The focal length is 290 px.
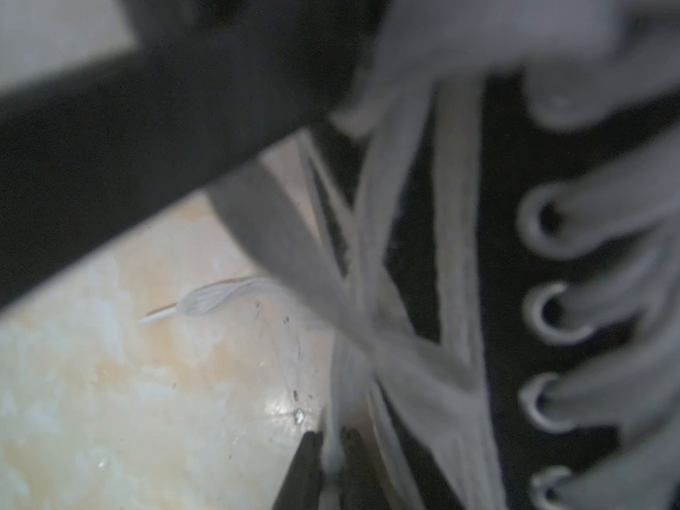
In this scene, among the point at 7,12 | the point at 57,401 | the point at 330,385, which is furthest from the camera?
the point at 7,12

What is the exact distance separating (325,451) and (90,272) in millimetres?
114

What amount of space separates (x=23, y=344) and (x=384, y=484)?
6.19 inches

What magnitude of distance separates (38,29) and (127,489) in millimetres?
192

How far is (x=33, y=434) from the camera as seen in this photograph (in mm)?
116

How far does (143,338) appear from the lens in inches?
4.29

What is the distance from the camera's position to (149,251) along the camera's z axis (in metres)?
0.111

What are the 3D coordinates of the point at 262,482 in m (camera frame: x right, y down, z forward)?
(-0.027, 0.073, 0.096)

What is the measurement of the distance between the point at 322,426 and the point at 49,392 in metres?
0.118

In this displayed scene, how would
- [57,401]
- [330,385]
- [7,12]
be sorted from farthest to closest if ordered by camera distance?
1. [7,12]
2. [57,401]
3. [330,385]

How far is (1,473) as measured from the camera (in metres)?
0.117

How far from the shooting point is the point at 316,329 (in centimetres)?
9.5

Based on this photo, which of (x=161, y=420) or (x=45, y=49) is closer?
(x=161, y=420)

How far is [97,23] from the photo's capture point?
0.128 metres

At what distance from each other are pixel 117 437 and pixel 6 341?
0.069m

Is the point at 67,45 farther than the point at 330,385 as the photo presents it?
Yes

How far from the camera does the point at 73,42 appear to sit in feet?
0.425

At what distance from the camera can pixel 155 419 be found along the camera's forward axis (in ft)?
0.347

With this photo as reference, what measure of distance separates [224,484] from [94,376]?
6.7 cm

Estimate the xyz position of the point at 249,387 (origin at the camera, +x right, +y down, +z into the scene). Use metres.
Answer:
(-0.032, 0.044, 0.100)

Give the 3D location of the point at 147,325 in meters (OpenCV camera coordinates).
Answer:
(-0.075, 0.026, 0.109)

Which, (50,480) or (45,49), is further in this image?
(45,49)

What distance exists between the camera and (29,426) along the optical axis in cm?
11.6
